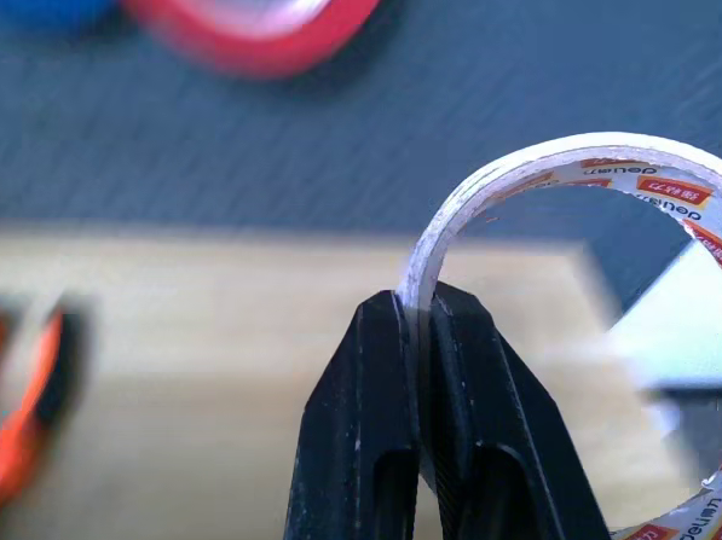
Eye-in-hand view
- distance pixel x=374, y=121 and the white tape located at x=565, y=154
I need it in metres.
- 0.223 metres
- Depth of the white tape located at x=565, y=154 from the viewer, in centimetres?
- 8.3 centimetres
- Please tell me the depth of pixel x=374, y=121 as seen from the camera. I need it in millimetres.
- 293 millimetres
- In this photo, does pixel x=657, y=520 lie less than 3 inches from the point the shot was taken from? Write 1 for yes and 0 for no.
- 0
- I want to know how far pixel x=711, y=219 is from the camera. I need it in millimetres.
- 95 millimetres
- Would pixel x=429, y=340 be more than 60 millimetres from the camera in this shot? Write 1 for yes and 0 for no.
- 1
